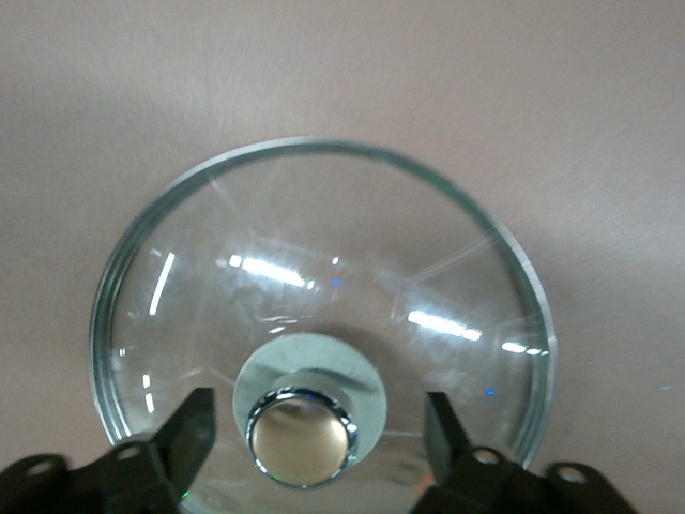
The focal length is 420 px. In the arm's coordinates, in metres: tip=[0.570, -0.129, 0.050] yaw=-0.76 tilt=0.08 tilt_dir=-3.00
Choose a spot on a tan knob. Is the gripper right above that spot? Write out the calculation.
Tan knob: pixel (303, 434)
Spot straight below the gripper: (319, 418)
Gap right in the image ≈ -0.006 m
Gap up in the image ≈ -0.001 m
Image right, in the arm's axes = (cos(yaw), sin(yaw)) = (cos(-0.76), sin(-0.76)) = (0.725, -0.689)
Image up, in the arm's axes = (-sin(yaw), cos(yaw)) = (0.689, 0.725)
Move = gap right × image right + gap up × image up = -0.006 × (0.725, -0.689) + (-0.001) × (0.689, 0.725) = (-0.005, 0.003) m
New position = tip + move = (0.570, -0.129) + (-0.005, 0.003) = (0.565, -0.126) m
Length of the move = √((-0.005)² + 0.003²) = 0.006 m
Lined up (within 0.02 m)? 0.006 < 0.02, so yes
